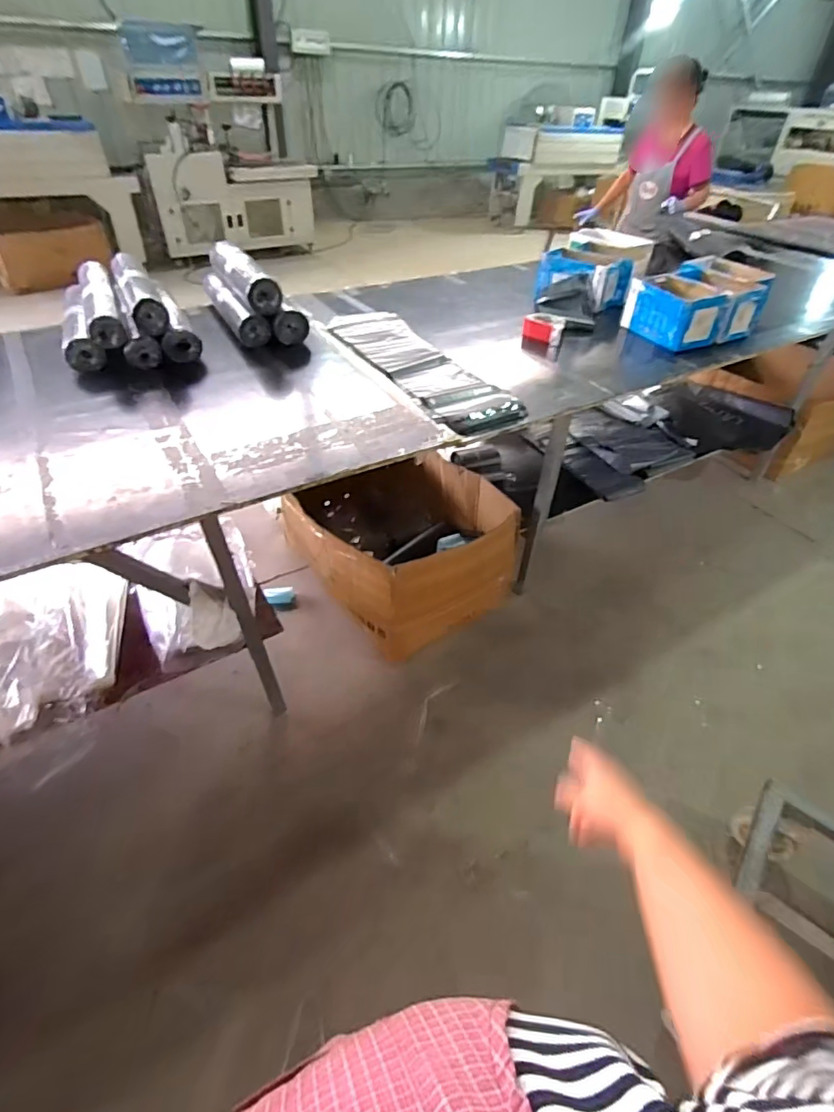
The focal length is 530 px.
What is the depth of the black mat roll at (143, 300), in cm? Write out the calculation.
Edges: (121, 253), (156, 339)
Physical size ~ 26.0 cm
Size in pixels = sqrt((156 - 121)**2 + (339 - 253)**2) = 93 px
Depth = focal length * physical size / size in pixels = 530 * 26.0 / 93 = 148.2 cm
